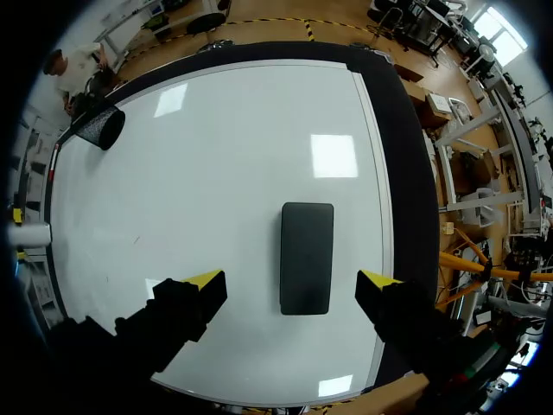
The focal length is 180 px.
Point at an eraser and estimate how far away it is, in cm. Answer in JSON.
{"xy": [307, 256], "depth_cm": 15.8}
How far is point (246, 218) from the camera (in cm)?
19.7
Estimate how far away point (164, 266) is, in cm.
18.7
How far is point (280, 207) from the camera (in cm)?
19.9
